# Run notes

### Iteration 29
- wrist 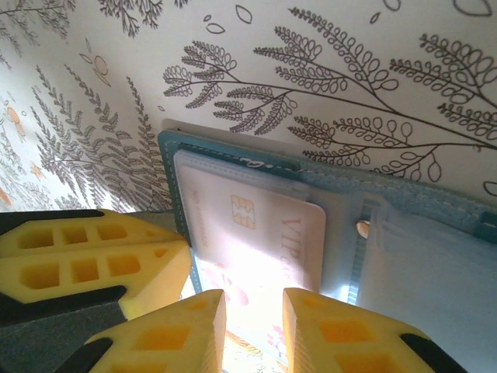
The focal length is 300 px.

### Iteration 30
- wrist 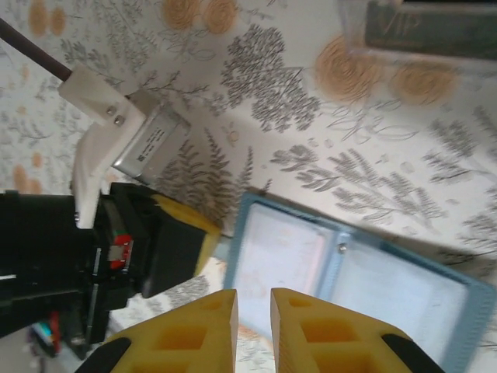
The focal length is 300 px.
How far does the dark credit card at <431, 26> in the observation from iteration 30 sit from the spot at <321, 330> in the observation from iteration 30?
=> Roughly 14.8 cm
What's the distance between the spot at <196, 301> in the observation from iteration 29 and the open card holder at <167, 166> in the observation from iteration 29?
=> Roughly 5.7 cm
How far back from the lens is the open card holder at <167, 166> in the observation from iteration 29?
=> Roughly 11.9 cm
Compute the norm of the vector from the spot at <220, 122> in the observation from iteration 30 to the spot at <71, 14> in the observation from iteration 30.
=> Roughly 22.1 cm
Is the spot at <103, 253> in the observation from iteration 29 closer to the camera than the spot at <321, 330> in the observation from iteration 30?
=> No
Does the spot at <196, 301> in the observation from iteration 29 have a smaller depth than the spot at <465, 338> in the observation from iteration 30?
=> Yes
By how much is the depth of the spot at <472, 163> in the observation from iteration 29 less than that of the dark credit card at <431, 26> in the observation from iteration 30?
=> 8.0 cm
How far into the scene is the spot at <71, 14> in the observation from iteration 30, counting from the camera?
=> Roughly 31.0 cm
